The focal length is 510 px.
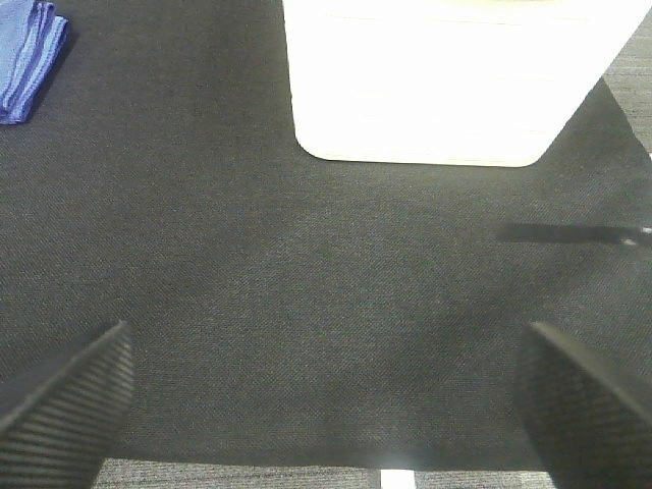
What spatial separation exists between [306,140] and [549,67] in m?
0.186

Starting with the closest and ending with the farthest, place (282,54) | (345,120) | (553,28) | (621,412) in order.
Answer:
(621,412) → (553,28) → (345,120) → (282,54)

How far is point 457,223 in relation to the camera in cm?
40.4

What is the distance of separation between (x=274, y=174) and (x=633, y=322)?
288 millimetres

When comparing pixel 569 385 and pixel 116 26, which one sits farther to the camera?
pixel 116 26

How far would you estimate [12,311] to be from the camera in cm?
34.4

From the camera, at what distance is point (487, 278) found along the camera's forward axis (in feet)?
1.241

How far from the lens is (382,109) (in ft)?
1.253

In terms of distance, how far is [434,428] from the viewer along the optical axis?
31.7 centimetres

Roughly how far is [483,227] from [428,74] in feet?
0.421

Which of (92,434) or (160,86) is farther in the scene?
(160,86)

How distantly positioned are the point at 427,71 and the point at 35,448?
12.91 inches

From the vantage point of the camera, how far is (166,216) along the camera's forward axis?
39.3 cm

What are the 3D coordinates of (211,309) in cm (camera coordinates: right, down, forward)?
(-7.9, 5.7, 35.2)

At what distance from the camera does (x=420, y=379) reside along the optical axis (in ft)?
1.093

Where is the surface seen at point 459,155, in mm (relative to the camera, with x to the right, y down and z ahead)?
(112, -60, 427)

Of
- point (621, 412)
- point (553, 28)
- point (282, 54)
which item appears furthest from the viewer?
point (282, 54)

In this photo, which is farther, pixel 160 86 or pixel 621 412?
pixel 160 86

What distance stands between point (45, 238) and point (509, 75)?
35.1 centimetres

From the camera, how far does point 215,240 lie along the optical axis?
38.3cm

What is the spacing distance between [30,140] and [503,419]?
0.418 metres

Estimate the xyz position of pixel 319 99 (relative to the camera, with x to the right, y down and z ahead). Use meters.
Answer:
(-0.005, -0.094, 0.376)

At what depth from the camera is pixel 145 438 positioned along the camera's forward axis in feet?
0.997
